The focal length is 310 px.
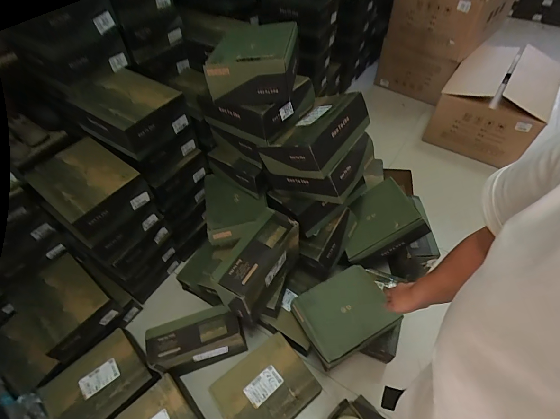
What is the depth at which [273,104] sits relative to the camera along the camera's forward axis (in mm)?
971

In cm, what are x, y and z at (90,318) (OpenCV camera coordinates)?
(-70.0, 40.5, 114.7)

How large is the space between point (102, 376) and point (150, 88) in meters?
1.054

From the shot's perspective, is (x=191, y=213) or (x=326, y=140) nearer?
(x=326, y=140)

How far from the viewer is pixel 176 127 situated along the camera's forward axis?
113.4 cm

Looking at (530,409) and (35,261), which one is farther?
(35,261)

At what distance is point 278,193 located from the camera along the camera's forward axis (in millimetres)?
1270

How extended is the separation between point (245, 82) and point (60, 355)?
1154 millimetres

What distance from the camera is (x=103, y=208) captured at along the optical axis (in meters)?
0.976

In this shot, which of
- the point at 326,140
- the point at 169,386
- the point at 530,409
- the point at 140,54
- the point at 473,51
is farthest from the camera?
the point at 473,51

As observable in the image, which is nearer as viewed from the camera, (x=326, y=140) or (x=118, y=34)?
(x=326, y=140)

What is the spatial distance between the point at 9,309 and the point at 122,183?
0.771m

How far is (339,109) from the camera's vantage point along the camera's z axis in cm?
102.0

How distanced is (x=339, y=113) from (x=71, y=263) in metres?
1.220

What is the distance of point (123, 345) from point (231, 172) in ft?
2.586

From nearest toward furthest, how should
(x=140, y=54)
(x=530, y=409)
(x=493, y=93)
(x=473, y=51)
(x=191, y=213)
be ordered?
1. (x=530, y=409)
2. (x=140, y=54)
3. (x=191, y=213)
4. (x=493, y=93)
5. (x=473, y=51)

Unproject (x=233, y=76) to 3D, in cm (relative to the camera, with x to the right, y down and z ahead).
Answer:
(-13.9, -39.7, 92.8)

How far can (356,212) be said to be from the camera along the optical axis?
4.187ft

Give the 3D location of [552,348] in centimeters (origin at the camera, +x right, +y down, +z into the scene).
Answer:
(15.1, 7.7, 17.3)

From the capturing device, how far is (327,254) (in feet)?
3.999

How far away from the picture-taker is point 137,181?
1.041 metres

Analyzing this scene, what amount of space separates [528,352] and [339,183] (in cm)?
87.4

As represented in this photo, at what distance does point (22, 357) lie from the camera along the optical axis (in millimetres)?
1187
